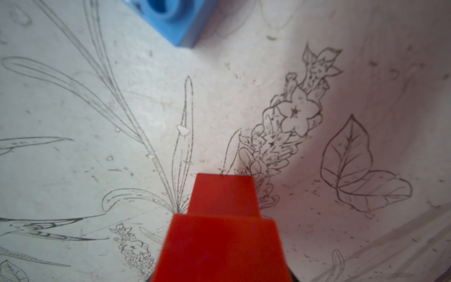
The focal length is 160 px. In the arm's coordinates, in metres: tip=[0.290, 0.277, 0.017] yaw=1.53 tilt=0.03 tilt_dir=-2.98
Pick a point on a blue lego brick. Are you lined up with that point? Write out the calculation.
Blue lego brick: pixel (177, 18)
Going straight down, the gripper lands at: (222, 214)
Offset right in the image ≈ -0.013 m
Offset up in the image ≈ 0.096 m
Image right, in the arm's axes = (cos(yaw), sin(yaw)) = (cos(1.53), sin(1.53)) = (0.041, 0.999)
Image up, in the arm's axes = (-sin(yaw), cos(yaw)) = (-0.999, 0.041)
Move = offset right × image right + offset up × image up = -0.013 × (0.041, 0.999) + 0.096 × (-0.999, 0.041) = (-0.096, -0.009) m
Target = tip + move = (0.290, 0.277) + (-0.096, -0.009) = (0.194, 0.268) m
Length of the move = √((-0.096)² + (-0.009)²) = 0.096 m
Lined up (within 0.02 m)? 0.096 ≥ 0.02, so no
